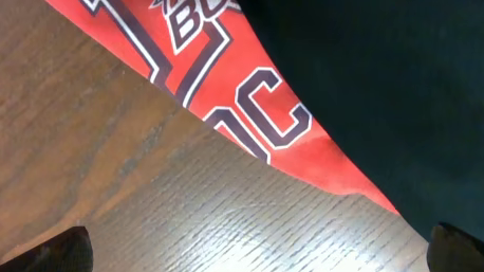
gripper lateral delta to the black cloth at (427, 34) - right 0.099 meters
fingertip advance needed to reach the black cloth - 0.133 meters
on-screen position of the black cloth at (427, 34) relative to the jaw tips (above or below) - above
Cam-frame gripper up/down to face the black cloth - up
